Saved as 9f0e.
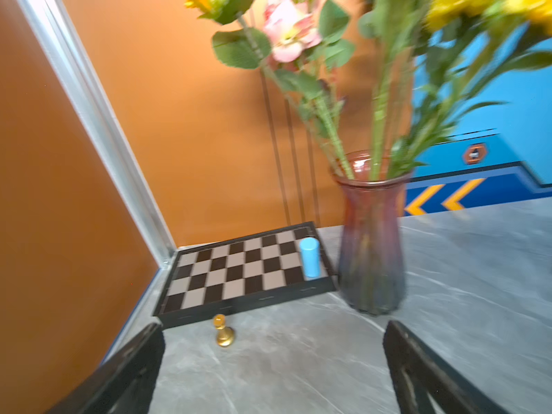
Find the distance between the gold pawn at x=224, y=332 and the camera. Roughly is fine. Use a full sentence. Looking through the camera, the gold pawn at x=224, y=332 is about 36 cm away.
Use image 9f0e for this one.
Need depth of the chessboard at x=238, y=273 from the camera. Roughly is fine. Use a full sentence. The chessboard at x=238, y=273 appears at a camera distance of 44 cm.
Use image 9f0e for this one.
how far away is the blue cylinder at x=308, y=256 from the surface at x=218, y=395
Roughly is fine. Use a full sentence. The surface at x=218, y=395 and the blue cylinder at x=308, y=256 sit about 21 cm from each other.
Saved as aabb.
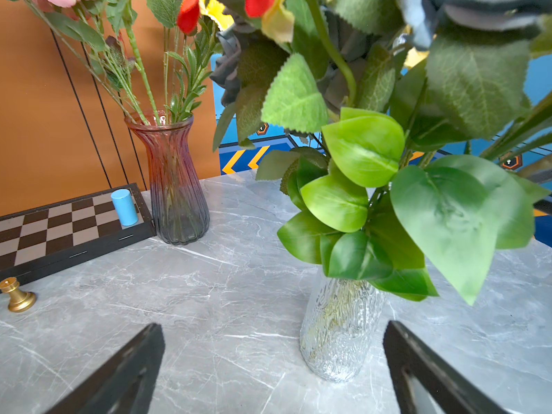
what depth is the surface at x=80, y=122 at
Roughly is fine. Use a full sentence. The surface at x=80, y=122 sits 48 cm from the camera.
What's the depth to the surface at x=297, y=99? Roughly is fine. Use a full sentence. In this image, the depth of the surface at x=297, y=99 is roughly 10 cm.
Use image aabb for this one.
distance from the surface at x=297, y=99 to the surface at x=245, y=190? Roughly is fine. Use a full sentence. The direct distance between the surface at x=297, y=99 and the surface at x=245, y=190 works out to 51 cm.
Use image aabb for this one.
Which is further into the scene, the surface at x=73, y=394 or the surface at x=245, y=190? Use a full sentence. Between the surface at x=245, y=190 and the surface at x=73, y=394, the one that lies farther from the camera is the surface at x=245, y=190.
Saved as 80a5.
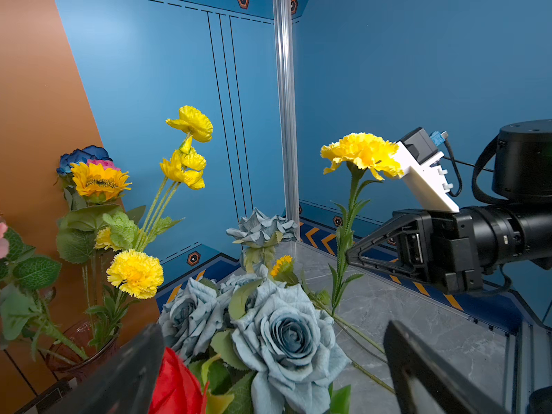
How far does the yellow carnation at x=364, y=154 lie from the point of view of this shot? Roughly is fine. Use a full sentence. The camera is separated from the yellow carnation at x=364, y=154 by 23 cm.
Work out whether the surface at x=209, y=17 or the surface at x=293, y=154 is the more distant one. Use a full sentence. Of the two, the surface at x=209, y=17 and the surface at x=293, y=154, the farther is the surface at x=293, y=154.
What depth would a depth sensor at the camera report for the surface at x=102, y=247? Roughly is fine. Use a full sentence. The z-distance from the camera to the surface at x=102, y=247 is 38 cm.
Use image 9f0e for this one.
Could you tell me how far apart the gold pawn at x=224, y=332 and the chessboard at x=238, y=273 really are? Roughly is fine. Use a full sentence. The gold pawn at x=224, y=332 and the chessboard at x=238, y=273 sit about 10 cm from each other.
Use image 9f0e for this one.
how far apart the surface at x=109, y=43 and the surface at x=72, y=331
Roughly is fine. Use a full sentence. The estimated distance from the surface at x=72, y=331 to the surface at x=109, y=43 is 46 cm.
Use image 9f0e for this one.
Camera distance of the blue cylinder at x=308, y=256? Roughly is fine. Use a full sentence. Along the camera's viewing axis, the blue cylinder at x=308, y=256 is 38 cm out.
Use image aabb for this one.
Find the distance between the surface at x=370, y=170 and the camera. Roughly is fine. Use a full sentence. The camera sees the surface at x=370, y=170 at a depth of 12 cm.
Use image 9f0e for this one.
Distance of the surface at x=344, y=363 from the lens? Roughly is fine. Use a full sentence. The z-distance from the camera to the surface at x=344, y=363 is 31 cm.
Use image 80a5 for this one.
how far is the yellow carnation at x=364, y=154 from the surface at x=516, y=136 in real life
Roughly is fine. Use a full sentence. The distance from the surface at x=516, y=136 to the yellow carnation at x=364, y=154 is 13 cm.
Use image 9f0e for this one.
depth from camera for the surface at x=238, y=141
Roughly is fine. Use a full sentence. Judging by eye, the surface at x=238, y=141 is 50 cm from the camera.
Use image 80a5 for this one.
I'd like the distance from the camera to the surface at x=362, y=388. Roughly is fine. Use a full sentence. The surface at x=362, y=388 has a depth from the camera of 48 cm.
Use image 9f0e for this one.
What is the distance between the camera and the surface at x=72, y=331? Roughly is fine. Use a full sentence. The surface at x=72, y=331 is at a depth of 36 cm.
